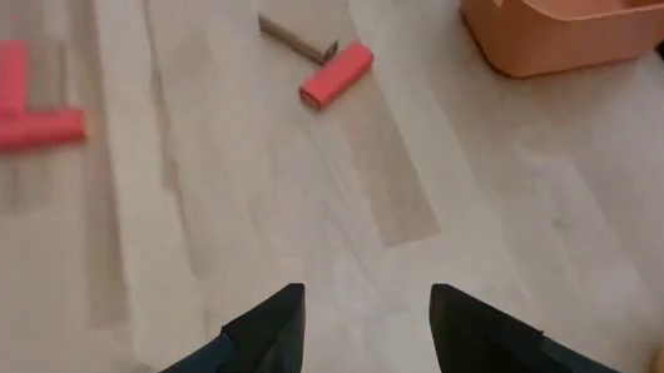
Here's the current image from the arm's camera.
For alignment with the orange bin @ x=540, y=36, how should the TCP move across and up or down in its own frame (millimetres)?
Right 156 millimetres, then up 86 millimetres

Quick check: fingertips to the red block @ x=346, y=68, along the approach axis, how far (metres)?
0.284 metres

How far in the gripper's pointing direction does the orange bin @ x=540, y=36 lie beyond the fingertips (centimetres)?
26.2 centimetres

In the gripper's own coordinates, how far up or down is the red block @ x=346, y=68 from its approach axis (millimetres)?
Up 62 millimetres

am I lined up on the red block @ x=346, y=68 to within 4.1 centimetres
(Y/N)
N

